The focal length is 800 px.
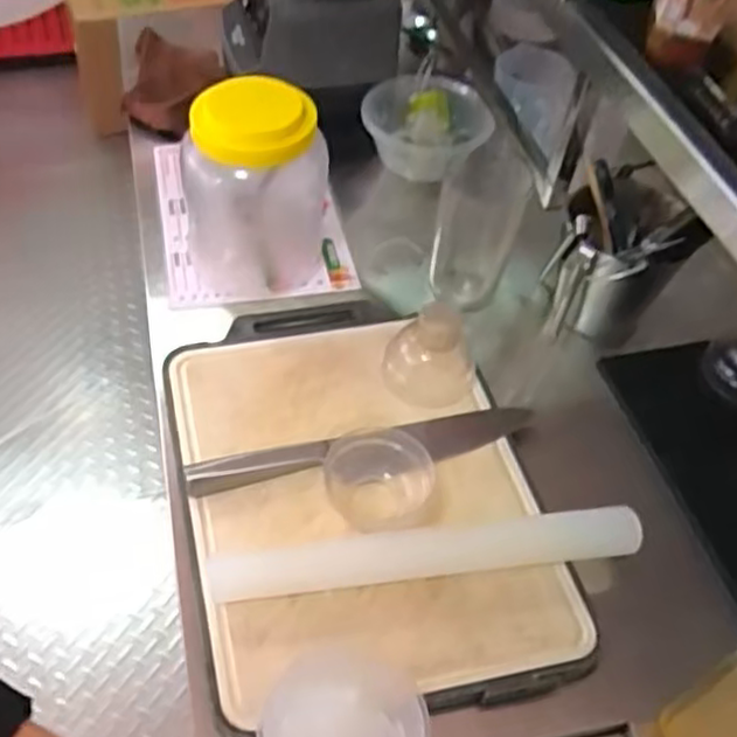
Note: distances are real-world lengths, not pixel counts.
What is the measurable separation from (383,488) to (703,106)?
0.384 m

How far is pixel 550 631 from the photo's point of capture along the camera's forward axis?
0.632 m

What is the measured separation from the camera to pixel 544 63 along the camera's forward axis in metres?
1.052

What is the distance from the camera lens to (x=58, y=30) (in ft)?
7.451

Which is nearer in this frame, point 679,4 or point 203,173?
point 679,4

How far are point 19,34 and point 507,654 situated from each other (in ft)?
7.762

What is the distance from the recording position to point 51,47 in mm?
2344

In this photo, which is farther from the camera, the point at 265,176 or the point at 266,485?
the point at 265,176

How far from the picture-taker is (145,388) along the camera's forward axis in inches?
66.89

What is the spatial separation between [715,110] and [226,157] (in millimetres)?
403

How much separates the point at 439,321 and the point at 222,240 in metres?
0.272

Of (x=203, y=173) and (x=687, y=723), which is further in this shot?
(x=203, y=173)

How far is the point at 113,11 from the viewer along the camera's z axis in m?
2.127

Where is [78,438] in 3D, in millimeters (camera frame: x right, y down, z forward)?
(-606, 146, 1618)

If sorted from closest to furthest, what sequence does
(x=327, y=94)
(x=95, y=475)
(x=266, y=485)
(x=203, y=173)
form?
(x=266, y=485) → (x=203, y=173) → (x=327, y=94) → (x=95, y=475)

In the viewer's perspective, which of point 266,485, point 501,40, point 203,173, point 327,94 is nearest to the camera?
point 266,485

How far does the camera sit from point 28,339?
190.8 centimetres

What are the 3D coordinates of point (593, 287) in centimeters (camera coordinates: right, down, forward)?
(21.7, -7.9, 80.2)

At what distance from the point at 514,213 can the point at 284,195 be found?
23.7 cm

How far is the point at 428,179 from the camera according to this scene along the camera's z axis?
3.254ft

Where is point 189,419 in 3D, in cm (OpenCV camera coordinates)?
(-16.7, 4.7, 72.7)

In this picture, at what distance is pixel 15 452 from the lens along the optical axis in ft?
5.204

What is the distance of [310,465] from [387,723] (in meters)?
0.264
